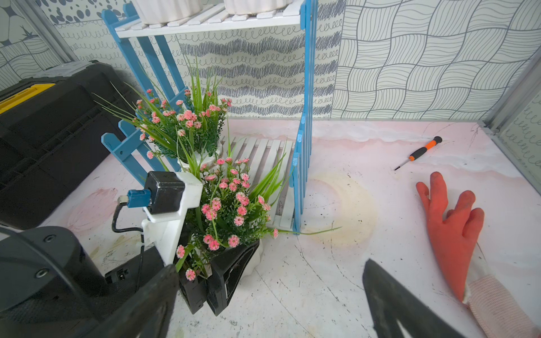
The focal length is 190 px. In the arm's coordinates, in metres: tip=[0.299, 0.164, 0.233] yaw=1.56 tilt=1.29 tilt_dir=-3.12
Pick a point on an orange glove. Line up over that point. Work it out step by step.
Orange glove: at (453, 234)
Spot straight below the gripper: below the image
Gap right in the image: about 0.250 m
Gap up in the image: about 0.106 m
Image right, in the arm's axes = (cos(yaw), sin(yaw)) = (cos(1.56), sin(1.56)) = (0.011, 1.000)
Image up, in the arm's axes = (-sin(yaw), cos(yaw)) = (-1.000, 0.011)
Move = gap right * image right + gap up * image up = 0.250 * (0.011, 1.000) + 0.106 * (-1.000, 0.011) = (-0.103, 0.251) m
New position = tip + move = (0.299, 0.164) + (-0.103, 0.251) = (0.196, 0.415) m
Distance to move = sqrt((-0.103)^2 + 0.251^2) = 0.271 m
Already lined up (within 0.02 m)? 0.271 >= 0.02, so no
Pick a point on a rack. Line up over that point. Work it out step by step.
Rack: at (213, 19)
Spot straight below the gripper: below the image
Gap right in the image: about -0.061 m
Gap up in the image: about 0.247 m
Image right, in the arm's axes = (cos(yaw), sin(yaw)) = (cos(1.56), sin(1.56)) = (0.011, 1.000)
Image up, in the arm's axes = (-sin(yaw), cos(yaw)) = (-1.000, 0.011)
Move = gap right * image right + gap up * image up = -0.061 * (0.011, 1.000) + 0.247 * (-1.000, 0.011) = (-0.248, -0.058) m
New position = tip + move = (0.299, 0.164) + (-0.248, -0.058) = (0.051, 0.106) m
Distance to move = sqrt((-0.248)^2 + (-0.058)^2) = 0.255 m
Already lined up (within 0.02 m)? 0.255 >= 0.02, so no
